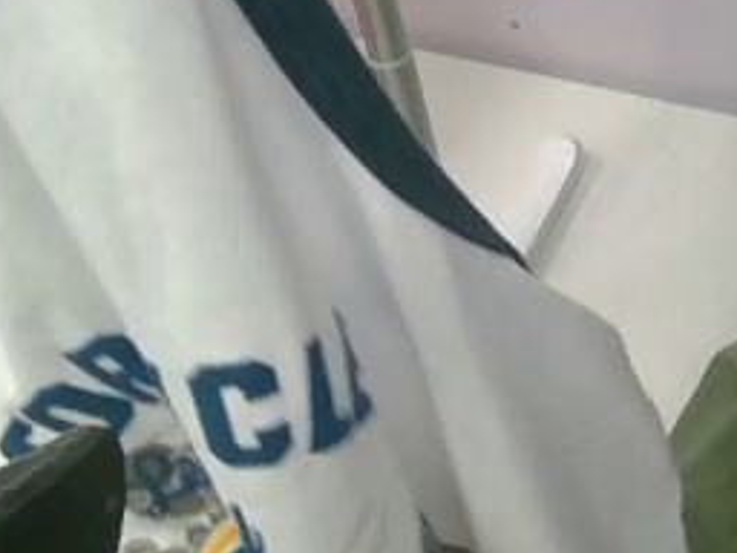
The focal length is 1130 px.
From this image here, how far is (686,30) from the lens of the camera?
2.740 feet

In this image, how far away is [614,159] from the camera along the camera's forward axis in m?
0.86

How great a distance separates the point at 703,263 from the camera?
0.77m

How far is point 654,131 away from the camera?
2.848 ft

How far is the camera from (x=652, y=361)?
0.73 m

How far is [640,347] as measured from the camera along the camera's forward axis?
737 millimetres

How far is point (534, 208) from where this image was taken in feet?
2.68

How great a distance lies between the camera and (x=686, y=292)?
0.76m

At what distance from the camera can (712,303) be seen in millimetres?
744
